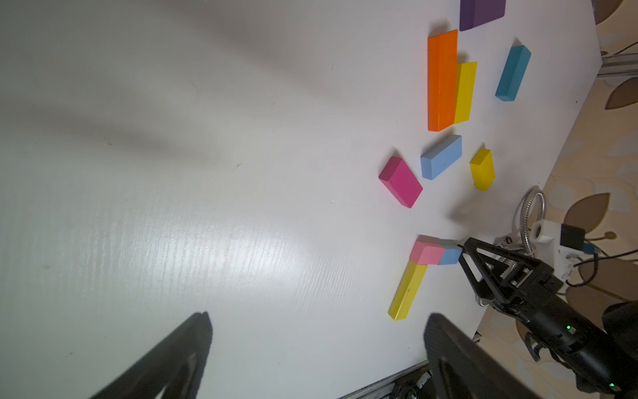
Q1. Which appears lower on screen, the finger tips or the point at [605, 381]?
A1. the point at [605, 381]

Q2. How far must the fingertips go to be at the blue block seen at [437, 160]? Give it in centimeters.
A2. roughly 24.4cm

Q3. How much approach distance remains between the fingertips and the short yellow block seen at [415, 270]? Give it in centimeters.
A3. roughly 18.1cm

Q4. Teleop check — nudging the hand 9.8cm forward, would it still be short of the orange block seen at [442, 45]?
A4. yes

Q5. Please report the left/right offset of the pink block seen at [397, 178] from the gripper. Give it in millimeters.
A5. right 86mm

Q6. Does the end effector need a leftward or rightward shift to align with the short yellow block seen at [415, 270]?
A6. right

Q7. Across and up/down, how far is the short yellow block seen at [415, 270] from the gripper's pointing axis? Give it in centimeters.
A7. right 14.1cm, down 14.5cm

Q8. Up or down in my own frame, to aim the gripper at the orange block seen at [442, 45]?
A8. up

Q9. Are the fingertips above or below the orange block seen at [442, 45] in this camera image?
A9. below

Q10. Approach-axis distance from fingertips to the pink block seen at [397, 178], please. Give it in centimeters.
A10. roughly 16.4cm

